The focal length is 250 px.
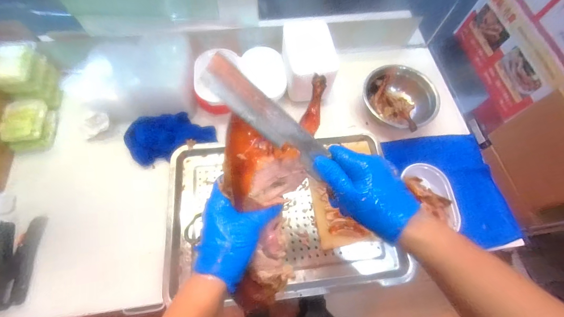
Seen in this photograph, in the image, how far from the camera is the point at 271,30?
0.70 m

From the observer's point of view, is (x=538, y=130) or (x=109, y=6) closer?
(x=109, y=6)

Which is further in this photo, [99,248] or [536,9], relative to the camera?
[536,9]

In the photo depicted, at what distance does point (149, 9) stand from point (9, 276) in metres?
0.63

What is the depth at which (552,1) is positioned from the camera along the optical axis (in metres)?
1.07

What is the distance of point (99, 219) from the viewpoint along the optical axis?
593mm

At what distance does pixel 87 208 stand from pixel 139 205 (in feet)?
0.35

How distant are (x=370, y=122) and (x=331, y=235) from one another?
0.33 metres

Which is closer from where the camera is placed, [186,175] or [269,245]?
[269,245]

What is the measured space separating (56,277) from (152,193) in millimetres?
243

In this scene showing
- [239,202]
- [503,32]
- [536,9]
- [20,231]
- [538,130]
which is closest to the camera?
[239,202]

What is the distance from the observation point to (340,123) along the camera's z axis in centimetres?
66.8

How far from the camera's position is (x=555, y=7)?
3.465 feet

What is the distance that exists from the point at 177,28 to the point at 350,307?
1.28 meters

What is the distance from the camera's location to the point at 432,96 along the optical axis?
63.4 centimetres

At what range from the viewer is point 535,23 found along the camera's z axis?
110.3cm

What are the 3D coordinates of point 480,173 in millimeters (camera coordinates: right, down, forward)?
(483, 38, 614)

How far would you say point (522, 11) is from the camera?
1.15 m

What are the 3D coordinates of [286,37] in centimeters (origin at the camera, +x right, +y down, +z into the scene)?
(1.1, -30.9, 64.3)

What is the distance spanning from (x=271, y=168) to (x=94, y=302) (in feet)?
1.85

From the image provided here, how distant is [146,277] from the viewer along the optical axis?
59.1 cm

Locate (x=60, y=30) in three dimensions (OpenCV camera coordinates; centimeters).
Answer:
(-53.7, -31.1, 61.2)

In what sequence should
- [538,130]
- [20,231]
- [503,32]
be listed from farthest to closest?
[503,32] > [538,130] > [20,231]
